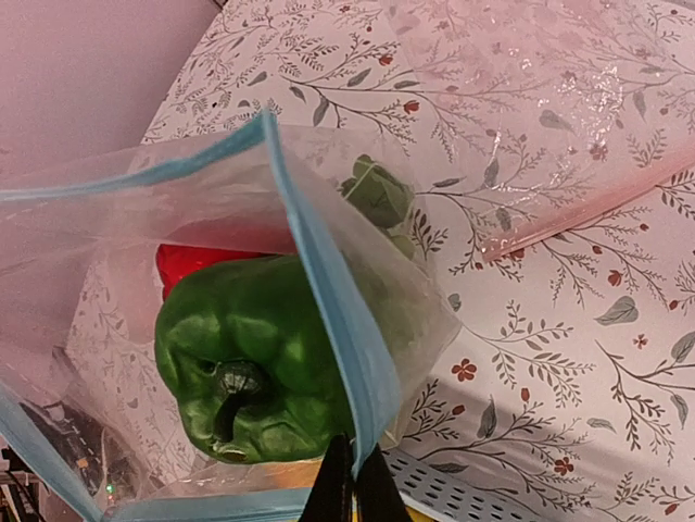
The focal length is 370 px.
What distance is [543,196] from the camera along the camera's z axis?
0.829 feet

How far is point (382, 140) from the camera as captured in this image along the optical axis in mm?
324

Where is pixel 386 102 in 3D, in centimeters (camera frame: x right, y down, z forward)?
(3.6, -14.9, 33.3)

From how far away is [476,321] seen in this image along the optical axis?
0.835 feet

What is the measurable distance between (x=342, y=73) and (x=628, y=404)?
15.81 inches

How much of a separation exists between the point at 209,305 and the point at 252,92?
1.332ft

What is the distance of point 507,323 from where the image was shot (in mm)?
244

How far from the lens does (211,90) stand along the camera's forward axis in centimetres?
46.6

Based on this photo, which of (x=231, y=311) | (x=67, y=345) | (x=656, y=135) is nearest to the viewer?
(x=231, y=311)

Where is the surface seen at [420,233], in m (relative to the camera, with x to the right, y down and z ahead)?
(0.057, -0.020, 0.289)

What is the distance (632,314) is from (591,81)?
0.201 meters

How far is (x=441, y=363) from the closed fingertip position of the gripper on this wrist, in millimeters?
178

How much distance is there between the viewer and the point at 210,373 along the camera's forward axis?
0.095 m

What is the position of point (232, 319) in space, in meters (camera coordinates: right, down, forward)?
(-0.029, 0.015, 0.089)

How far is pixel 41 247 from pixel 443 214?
1.892 ft

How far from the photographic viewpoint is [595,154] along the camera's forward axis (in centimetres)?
24.0

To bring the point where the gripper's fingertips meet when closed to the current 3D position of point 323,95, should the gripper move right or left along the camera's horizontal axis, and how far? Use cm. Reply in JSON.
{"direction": "left", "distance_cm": 2.9}

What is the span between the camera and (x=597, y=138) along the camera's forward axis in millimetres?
241

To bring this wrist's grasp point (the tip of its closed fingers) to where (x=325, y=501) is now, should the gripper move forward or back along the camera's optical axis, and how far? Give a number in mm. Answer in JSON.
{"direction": "back", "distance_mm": 31}

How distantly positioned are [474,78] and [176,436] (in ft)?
1.531

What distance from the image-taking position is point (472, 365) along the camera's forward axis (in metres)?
0.247

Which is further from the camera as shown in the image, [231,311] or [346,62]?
[346,62]

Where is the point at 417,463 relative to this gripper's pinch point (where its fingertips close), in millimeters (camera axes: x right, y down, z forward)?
(48, 95, 141)

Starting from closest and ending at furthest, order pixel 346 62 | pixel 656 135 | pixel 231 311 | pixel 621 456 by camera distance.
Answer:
1. pixel 231 311
2. pixel 621 456
3. pixel 656 135
4. pixel 346 62

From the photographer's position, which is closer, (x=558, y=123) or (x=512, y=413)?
(x=512, y=413)

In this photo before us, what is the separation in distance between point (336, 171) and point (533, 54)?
21.9 centimetres
